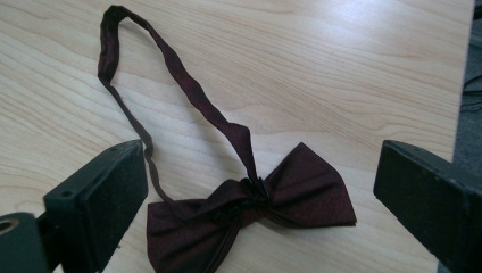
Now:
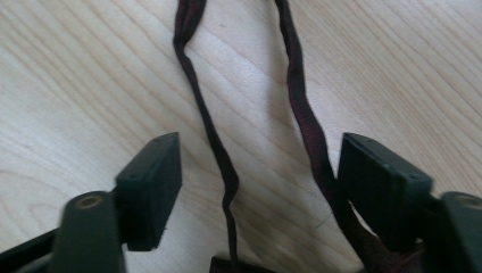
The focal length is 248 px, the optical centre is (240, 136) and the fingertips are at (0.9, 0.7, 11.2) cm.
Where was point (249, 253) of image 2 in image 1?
[177, 193]
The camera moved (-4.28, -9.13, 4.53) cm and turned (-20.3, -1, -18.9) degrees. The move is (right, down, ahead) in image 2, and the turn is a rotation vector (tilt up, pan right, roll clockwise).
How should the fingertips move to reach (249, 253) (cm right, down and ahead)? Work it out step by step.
In image 1: (177, 193)
Lens distortion: small
With the camera's turn undone = (177, 193) rotated by (20.3, 1, 18.9) degrees = (181, 83)
Shift in y = 83 - 253 = -170 px
Pixels from centre = 83 - 136 = -53 px
Depth = (focal length * move down - pixels from centre * move ahead) / shift = (248 * (-9.13) - (-53) * 4.53) / (-170) = (-2264.24 - (-240.09)) / (-170) = -2024.15 / (-170) = 11.9 cm
Right of the camera = (x - centre x) * depth / focal length = (249 - 240) * 11.9 / 248 = 0.4 cm
Down from the camera = (y - centre y) * depth / focal length = (253 - 136) * 11.9 / 248 = 5.6 cm
Offset = (right, down, depth) - fingertips = (0.4, 5.6, 11.9) - (0.9, 0.7, 11.2) = (-0.5, 4.9, 0.7) cm
Would the fingertips close on that exact spot? no
